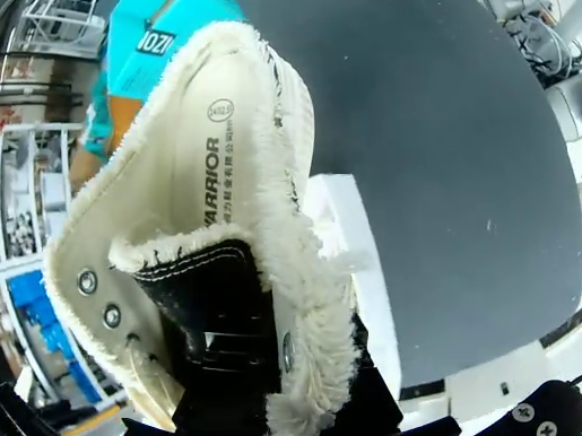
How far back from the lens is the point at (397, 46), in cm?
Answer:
25.8 centimetres
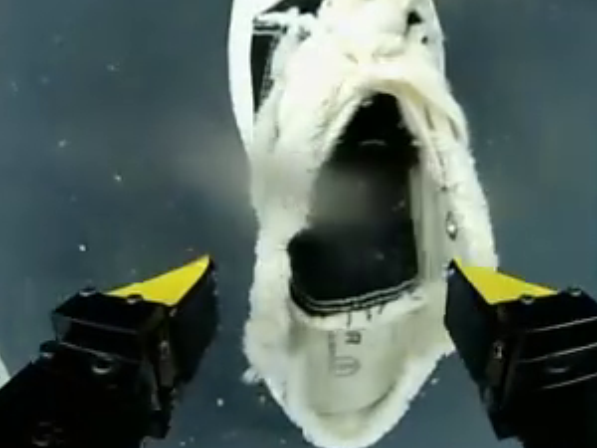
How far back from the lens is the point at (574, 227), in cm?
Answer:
25.9 centimetres
